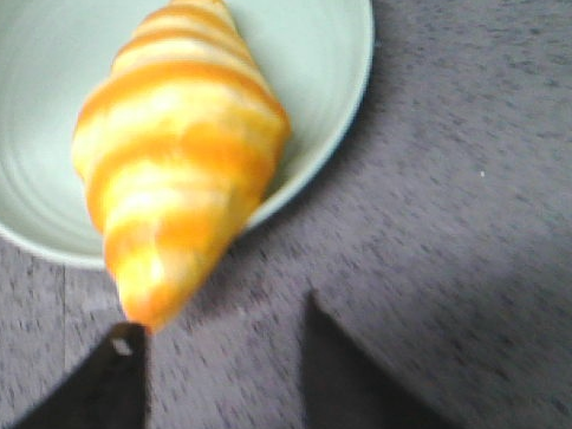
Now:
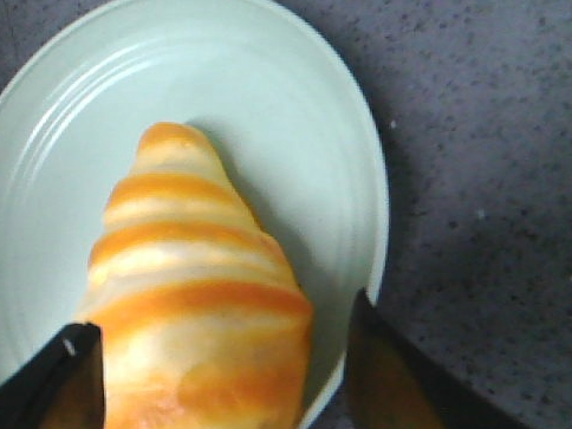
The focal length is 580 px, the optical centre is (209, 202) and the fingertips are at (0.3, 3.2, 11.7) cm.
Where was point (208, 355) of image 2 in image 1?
[212, 116]
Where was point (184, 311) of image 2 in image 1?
[206, 78]
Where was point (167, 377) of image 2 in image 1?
[176, 123]
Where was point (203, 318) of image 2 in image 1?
[219, 87]
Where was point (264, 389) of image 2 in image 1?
[244, 162]
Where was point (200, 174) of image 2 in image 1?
[225, 20]
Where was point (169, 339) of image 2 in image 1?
[187, 94]
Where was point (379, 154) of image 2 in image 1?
[368, 52]
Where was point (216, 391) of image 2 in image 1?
[211, 145]
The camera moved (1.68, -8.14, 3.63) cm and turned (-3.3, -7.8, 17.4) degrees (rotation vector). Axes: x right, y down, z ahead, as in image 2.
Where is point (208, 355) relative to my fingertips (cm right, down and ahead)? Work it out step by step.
Same point in image 1: (212, 116)
Lens distortion: small
Without the rotation = (212, 116) rotated by (3.3, 7.8, -17.4) degrees = (259, 72)
Parallax in y = 72 - 355 = -283 px
Pixels from centre = 72 - 202 = -130 px
Depth = (focal length * move down - pixels from centre * move ahead) / parallax = (580 * (-8.14) - (-130) * 3.63) / (-283) = (-4721.2 - (-471.9)) / (-283) = -4249.3 / (-283) = 15.0 cm
Right of the camera = (x - centre x) * depth / focal length = (208 - 209) * 15.0 / 580 = 0.0 cm
Down from the camera = (y - centre y) * depth / focal length = (355 - 202) * 15.0 / 580 = 4.0 cm
Offset = (right, down, depth) - fingertips = (0.0, 4.0, 15.0) - (0.3, 3.2, 11.7) = (-0.3, 0.8, 3.3) cm
Is that point where the fingertips would close? no
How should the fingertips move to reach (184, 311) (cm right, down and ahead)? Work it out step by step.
Same point in image 1: (206, 78)
Lens distortion: small
Without the rotation = (206, 78) rotated by (3.3, 7.8, -17.4) degrees = (242, 37)
Parallax in y = 37 - 311 = -274 px
Pixels from centre = 37 - 202 = -165 px
Depth = (focal length * move down - pixels from centre * move ahead) / parallax = (580 * (-8.14) - (-165) * 3.63) / (-274) = (-4721.2 - (-598.95)) / (-274) = -4122.25 / (-274) = 15.0 cm
Right of the camera = (x - centre x) * depth / focal length = (184 - 209) * 15.0 / 580 = -0.6 cm
Down from the camera = (y - centre y) * depth / focal length = (311 - 202) * 15.0 / 580 = 2.8 cm
Offset = (right, down, depth) - fingertips = (-0.6, 2.8, 15.0) - (0.3, 3.2, 11.7) = (-0.9, -0.4, 3.3) cm
Is that point where the fingertips would close? no
